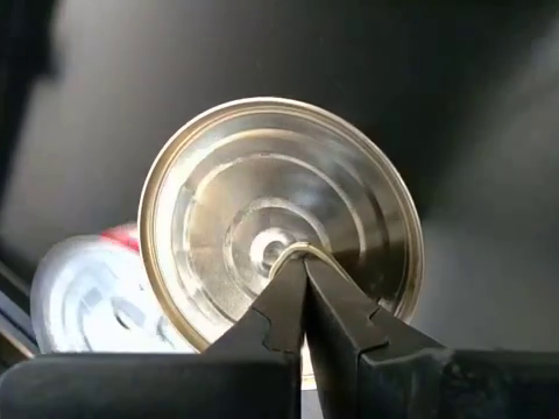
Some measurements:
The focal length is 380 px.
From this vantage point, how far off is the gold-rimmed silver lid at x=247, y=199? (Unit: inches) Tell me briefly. From the viewpoint of this photo, the gold-rimmed silver lid at x=247, y=199 is 4.9in away.
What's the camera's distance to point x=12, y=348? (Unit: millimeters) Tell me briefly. Along the camera's viewing axis, point x=12, y=348 is 215mm out.
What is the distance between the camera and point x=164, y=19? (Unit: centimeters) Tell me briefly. In this image, the depth of point x=164, y=19 is roughly 15.0cm.
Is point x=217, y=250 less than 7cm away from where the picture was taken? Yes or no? No
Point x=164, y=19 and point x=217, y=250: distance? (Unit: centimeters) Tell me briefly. distance from point x=164, y=19 to point x=217, y=250 is roughly 9.6cm
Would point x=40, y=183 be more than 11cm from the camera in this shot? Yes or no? Yes
